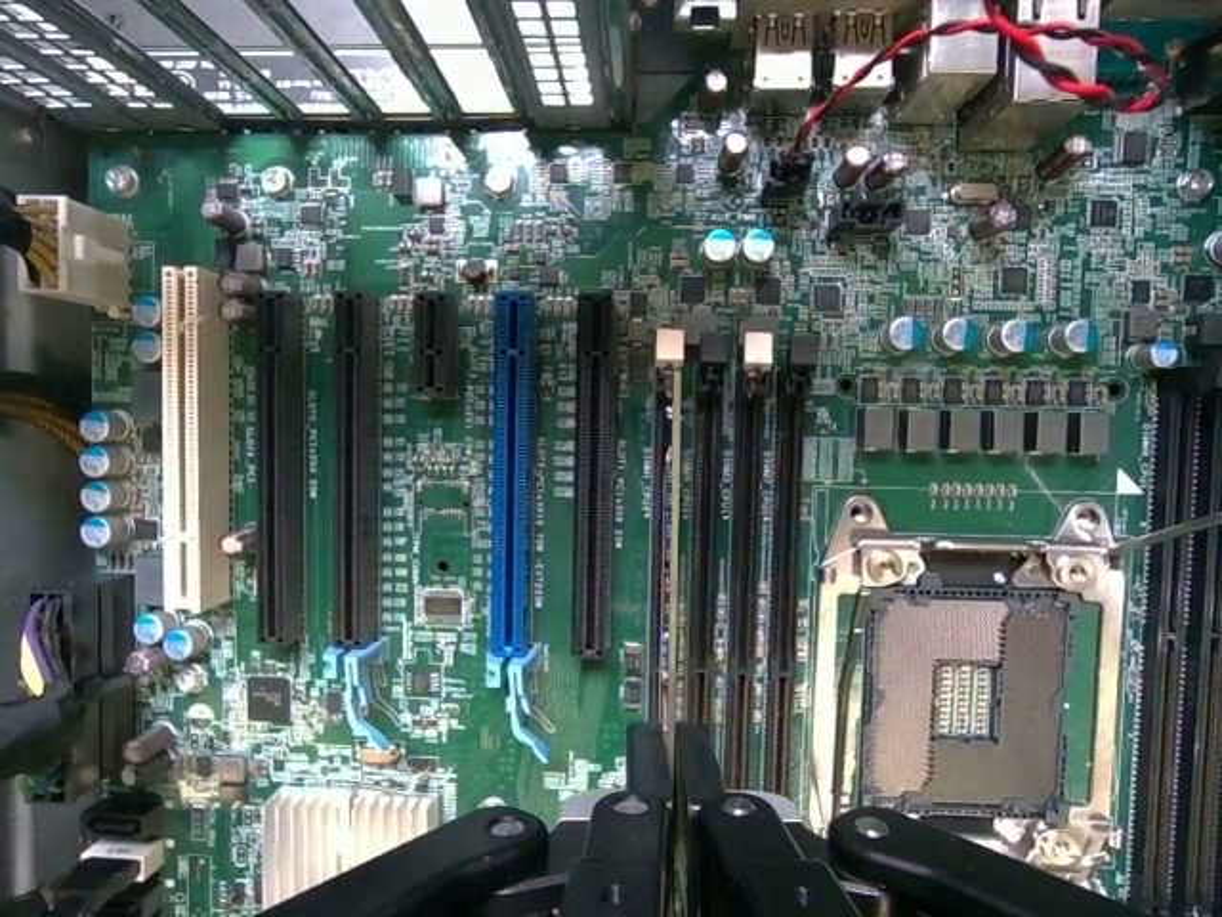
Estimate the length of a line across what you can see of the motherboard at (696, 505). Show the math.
Physical span ≈ 27.5 cm
Edges: (90, 518), (1163, 496)
Span in pixels = √((1163 - 90)² + (518 - 496)²) = 1073 px
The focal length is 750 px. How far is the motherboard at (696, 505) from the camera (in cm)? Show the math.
Distance from the camera = focal length · physical span / span in pixels = 750 · 27.5 / 1073 = 19.2 cm
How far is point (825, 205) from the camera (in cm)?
18.8
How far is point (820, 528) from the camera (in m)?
0.192
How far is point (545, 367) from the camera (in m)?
0.194
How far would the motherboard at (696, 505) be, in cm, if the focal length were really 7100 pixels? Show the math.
Distance from the camera = focal length · physical span / span in pixels = 7100 · 27.5 / 1073 = 182.0 cm
